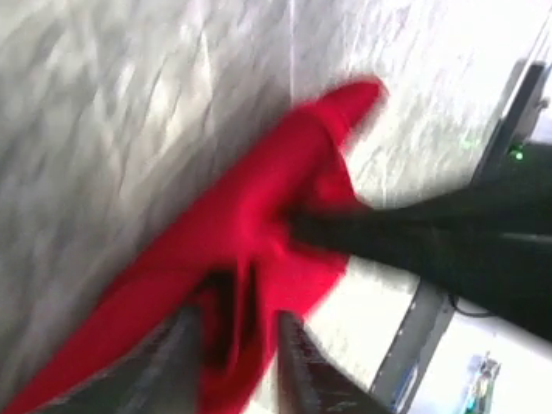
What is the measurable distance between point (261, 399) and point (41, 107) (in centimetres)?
15.7

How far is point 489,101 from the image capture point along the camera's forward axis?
16.60 inches

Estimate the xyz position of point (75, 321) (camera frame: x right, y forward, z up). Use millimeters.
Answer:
(-45, 133, -26)

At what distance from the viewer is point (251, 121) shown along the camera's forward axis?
0.173 meters

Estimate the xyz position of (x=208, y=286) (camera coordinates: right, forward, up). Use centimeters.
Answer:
(-1.6, 14.7, -1.9)

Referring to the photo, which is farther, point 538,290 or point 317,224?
point 317,224

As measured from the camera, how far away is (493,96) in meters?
0.428

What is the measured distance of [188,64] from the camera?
5.64 inches

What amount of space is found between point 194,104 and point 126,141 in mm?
24

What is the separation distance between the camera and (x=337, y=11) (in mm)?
199

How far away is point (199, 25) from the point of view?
143 millimetres

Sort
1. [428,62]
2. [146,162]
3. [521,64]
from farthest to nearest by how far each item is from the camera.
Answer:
[521,64] > [428,62] > [146,162]

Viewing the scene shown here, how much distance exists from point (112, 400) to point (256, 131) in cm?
10.6

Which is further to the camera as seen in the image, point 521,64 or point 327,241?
point 521,64

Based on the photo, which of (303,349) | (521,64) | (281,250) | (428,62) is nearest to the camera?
(303,349)

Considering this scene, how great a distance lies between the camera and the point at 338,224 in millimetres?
147

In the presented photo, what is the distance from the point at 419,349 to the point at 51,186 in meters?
0.366

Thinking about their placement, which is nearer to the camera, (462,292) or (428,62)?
(462,292)

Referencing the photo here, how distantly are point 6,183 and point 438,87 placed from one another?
0.249m

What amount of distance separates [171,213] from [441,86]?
20.8cm

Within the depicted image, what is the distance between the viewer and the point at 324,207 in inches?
6.09

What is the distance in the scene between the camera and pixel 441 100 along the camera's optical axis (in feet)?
1.065

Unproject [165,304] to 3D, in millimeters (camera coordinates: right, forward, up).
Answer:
(-26, 138, -23)
